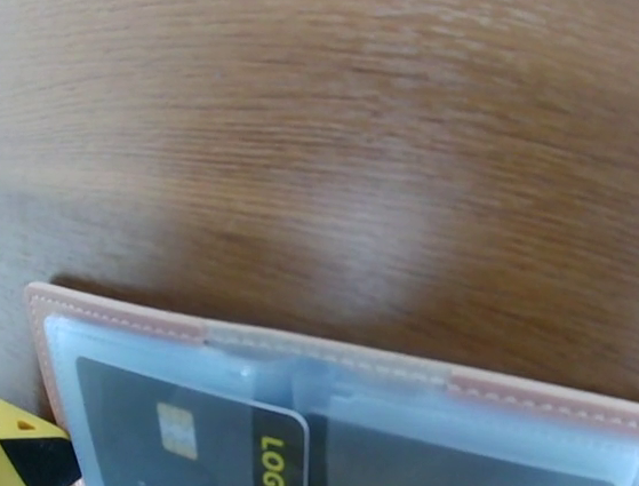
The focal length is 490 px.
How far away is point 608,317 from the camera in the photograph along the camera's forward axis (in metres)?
0.061

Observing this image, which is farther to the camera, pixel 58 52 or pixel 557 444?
pixel 58 52

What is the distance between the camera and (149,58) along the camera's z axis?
82 mm

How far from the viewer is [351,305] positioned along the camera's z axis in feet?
0.252

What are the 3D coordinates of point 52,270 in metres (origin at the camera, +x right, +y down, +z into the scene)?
(-0.065, 0.005, 0.105)

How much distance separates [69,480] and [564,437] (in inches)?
4.97

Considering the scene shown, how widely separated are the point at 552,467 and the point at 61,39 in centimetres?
13.1

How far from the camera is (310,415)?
0.082 metres

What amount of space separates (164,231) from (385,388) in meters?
0.049

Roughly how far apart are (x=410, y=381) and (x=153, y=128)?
0.210ft

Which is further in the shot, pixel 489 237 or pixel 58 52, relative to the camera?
pixel 58 52

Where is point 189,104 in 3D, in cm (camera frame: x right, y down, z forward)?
(-2.3, -2.5, 8.1)

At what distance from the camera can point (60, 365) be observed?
10.6 centimetres

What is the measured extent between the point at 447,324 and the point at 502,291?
0.033 ft

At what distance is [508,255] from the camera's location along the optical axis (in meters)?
0.066

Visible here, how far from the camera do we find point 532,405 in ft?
0.220

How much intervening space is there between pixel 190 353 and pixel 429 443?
48 mm

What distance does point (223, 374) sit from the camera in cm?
8.7

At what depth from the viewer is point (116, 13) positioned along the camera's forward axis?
8.3cm

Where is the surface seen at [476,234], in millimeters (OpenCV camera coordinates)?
(23, -2, 67)
